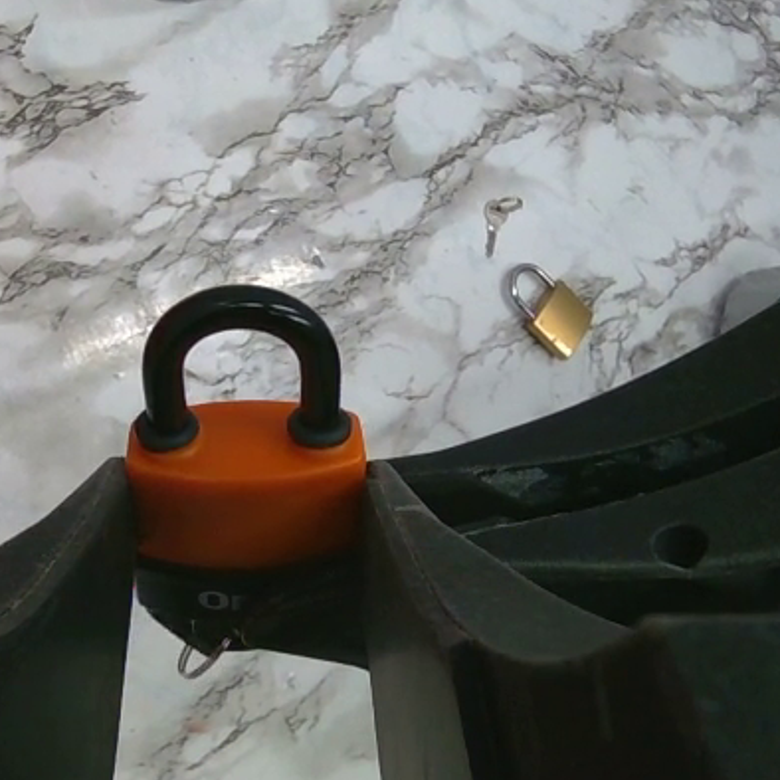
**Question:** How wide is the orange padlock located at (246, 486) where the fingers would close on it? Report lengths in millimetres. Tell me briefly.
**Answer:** Something like 41 mm.

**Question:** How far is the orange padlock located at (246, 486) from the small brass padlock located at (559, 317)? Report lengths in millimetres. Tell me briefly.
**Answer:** That's roughly 364 mm.

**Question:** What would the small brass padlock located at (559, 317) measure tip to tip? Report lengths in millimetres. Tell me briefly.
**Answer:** Somewhere around 58 mm.

